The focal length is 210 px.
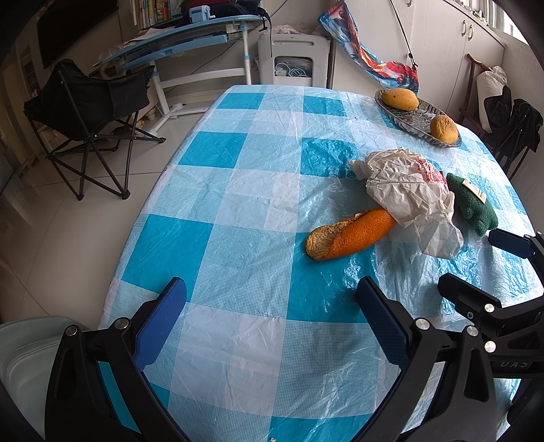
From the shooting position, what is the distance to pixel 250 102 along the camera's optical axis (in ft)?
0.79

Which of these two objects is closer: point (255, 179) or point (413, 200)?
point (413, 200)

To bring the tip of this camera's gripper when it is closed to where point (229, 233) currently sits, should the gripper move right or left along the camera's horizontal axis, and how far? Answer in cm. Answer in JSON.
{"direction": "left", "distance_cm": 2.6}

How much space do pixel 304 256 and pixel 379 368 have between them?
0.08 metres

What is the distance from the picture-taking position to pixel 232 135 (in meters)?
0.20

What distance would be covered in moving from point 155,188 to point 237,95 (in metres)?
0.19

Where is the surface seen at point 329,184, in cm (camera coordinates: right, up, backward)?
(4.5, 2.8, -15.5)

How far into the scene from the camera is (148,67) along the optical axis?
0.60m

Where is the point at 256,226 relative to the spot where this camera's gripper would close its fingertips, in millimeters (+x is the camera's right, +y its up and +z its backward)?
(-9, 31, -4)

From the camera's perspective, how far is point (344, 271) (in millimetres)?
115

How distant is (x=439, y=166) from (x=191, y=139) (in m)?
0.27

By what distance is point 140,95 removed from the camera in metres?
0.61

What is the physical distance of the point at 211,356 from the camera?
0.09 m

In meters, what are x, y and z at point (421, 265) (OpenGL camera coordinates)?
(0.102, -0.030, -0.113)

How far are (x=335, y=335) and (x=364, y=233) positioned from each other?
59mm

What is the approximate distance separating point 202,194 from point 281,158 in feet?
0.24

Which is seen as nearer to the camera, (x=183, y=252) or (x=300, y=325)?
(x=300, y=325)

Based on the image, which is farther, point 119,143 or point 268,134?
point 119,143

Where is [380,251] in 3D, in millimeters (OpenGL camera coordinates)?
(71, -19, -121)

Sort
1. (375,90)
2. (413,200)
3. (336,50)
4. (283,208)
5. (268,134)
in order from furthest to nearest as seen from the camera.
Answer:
(375,90), (336,50), (268,134), (283,208), (413,200)

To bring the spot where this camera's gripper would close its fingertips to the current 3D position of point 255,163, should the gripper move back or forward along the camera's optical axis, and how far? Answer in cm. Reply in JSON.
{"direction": "forward", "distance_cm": 4.0}

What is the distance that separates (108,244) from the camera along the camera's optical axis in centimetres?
62.2

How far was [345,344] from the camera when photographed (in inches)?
3.55

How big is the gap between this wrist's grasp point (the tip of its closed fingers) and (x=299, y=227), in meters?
0.04

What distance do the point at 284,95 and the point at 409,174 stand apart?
211 millimetres

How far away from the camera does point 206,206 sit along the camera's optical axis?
144mm

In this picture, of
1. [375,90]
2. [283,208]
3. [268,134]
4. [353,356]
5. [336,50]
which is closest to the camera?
[353,356]
